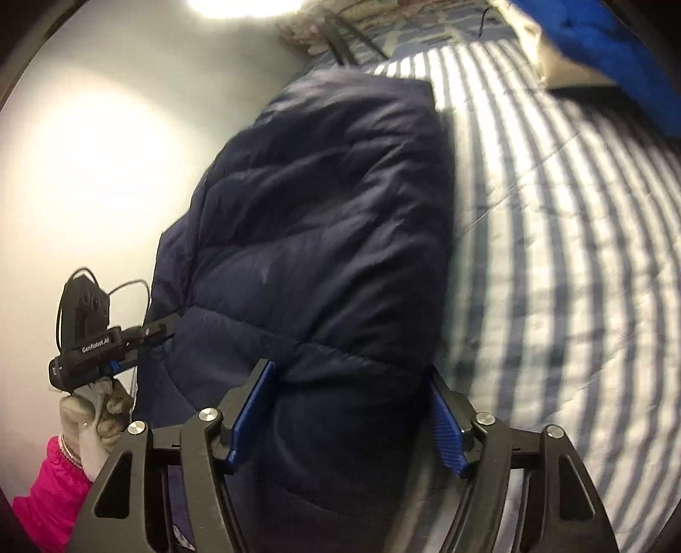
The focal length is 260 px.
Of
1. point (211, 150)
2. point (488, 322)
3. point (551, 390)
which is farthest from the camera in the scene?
point (211, 150)

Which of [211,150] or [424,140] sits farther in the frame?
[211,150]

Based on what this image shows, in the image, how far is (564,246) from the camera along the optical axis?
0.327 ft

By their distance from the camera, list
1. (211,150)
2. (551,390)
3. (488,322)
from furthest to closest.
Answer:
(211,150), (488,322), (551,390)

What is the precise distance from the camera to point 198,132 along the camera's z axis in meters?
0.71

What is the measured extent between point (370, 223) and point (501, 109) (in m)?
0.17

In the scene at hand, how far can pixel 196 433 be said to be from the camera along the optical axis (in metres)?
0.06

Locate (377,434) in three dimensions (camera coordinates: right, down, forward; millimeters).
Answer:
(16, 63, 105)

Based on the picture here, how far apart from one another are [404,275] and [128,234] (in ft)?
2.73

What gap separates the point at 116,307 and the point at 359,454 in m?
0.81

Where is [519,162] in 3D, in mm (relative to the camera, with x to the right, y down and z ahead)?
(118, -86, 129)

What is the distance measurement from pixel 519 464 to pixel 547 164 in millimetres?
169

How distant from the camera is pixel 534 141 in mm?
125

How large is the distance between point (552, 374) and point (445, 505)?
0.08m

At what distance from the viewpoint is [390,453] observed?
10.4 centimetres

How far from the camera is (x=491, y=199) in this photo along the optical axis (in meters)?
0.14

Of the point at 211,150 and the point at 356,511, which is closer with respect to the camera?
the point at 356,511

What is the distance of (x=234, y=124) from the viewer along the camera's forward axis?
2.657 ft

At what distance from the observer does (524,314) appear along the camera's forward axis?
4.09 inches

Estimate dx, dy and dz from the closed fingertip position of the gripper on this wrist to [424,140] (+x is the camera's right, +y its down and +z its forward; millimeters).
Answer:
(50, -129, 6)

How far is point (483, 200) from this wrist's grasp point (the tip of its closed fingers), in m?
0.13

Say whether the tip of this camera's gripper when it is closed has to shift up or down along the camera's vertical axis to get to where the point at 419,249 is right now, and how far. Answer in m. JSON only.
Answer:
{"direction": "up", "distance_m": 0.056}

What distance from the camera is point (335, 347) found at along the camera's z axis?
11.8 centimetres

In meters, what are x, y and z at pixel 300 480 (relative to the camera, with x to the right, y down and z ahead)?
(-0.020, 0.090, 0.101)

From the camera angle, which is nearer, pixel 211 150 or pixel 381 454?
pixel 381 454

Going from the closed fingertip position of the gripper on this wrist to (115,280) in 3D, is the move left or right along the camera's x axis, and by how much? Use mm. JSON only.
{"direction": "left", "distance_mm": 658}

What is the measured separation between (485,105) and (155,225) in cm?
86.4
